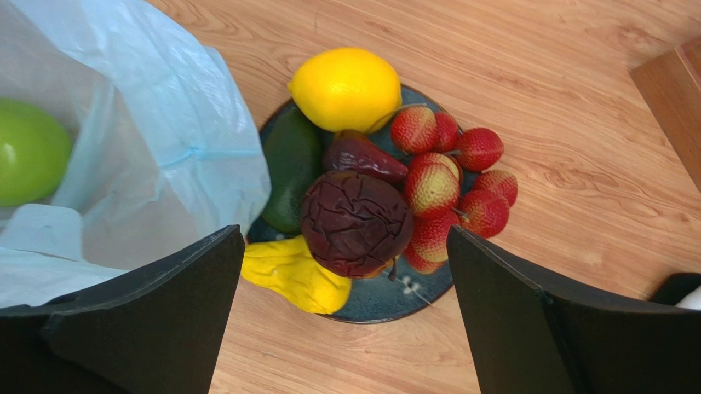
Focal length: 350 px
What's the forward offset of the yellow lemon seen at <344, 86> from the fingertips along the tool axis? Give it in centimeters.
14.1
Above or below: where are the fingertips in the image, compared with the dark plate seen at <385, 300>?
above
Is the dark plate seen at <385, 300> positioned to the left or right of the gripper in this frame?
right
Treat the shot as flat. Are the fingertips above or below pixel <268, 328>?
above
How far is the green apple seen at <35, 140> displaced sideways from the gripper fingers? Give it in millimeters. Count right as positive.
-220
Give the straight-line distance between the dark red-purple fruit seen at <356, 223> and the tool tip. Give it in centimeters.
4.8
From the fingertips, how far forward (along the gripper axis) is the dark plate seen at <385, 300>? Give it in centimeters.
3.9
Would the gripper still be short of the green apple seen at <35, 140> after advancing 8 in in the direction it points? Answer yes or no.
no
